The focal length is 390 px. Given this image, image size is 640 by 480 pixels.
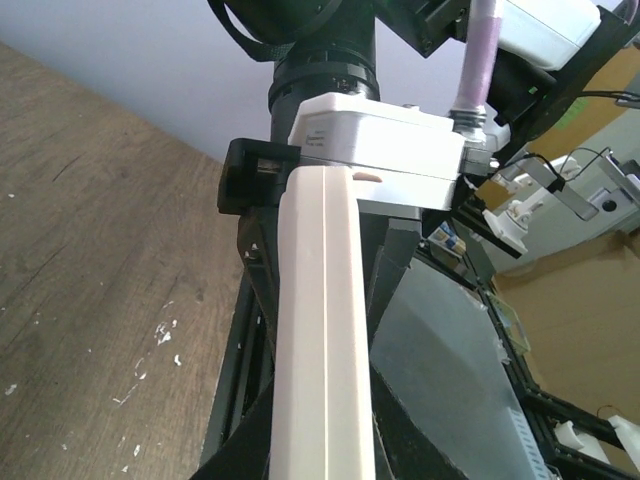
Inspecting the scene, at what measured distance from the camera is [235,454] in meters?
0.06

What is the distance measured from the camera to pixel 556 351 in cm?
303.5

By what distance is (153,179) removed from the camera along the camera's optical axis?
559 millimetres

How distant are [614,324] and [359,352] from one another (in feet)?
11.71

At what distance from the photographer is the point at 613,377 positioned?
8.808 ft

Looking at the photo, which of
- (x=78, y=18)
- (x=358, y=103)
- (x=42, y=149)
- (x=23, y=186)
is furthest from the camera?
(x=78, y=18)

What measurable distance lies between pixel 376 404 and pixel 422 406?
1.761 ft

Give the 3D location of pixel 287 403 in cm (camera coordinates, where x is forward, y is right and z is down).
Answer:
(6.2, -0.6, 2.5)

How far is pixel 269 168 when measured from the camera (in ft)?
0.56

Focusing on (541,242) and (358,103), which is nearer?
(358,103)

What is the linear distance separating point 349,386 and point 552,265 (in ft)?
13.02

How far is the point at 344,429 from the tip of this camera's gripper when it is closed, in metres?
0.04

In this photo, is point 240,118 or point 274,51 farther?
point 240,118

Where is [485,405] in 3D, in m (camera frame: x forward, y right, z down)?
(0.642, 0.267, 0.268)

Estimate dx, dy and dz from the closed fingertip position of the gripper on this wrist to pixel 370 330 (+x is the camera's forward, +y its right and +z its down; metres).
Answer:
(0.084, 0.021, 0.005)

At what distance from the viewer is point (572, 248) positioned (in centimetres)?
341.7

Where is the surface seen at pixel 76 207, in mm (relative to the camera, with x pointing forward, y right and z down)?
(448, -286, -42)

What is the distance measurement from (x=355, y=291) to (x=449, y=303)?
0.81 metres

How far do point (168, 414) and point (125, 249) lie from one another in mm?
197

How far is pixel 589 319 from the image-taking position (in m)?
3.00

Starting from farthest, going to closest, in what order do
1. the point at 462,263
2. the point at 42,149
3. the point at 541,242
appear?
the point at 541,242 > the point at 462,263 > the point at 42,149

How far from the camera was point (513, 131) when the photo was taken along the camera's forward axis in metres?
0.39

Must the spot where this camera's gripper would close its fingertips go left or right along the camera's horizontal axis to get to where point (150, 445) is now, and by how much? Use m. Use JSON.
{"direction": "left", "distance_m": 0.145}

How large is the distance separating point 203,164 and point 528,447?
70.9 cm

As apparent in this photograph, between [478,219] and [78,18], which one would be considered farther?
[478,219]

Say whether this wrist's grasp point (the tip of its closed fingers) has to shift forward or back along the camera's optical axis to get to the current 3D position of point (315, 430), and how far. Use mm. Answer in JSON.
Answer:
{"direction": "back", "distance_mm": 36}

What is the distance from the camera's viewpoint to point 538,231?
3.29 meters
